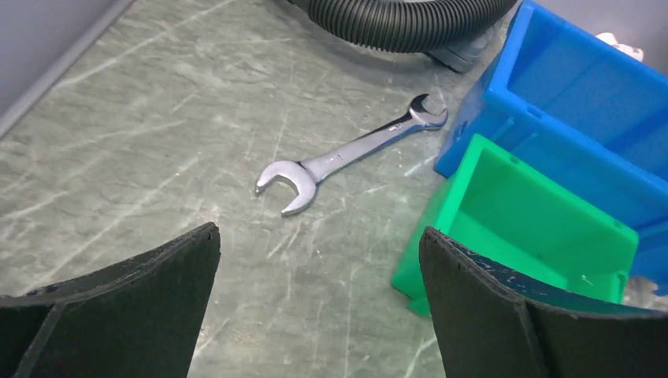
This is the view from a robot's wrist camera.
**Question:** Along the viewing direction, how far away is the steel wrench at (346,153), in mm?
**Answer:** approx. 310 mm

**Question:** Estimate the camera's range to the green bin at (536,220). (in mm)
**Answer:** approx. 289 mm

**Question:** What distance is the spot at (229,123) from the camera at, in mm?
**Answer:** approx. 303 mm

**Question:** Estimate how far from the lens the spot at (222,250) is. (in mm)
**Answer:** approx. 250 mm

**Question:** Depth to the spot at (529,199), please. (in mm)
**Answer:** approx. 277 mm

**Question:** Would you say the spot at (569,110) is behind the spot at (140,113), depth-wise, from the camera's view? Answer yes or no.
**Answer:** yes

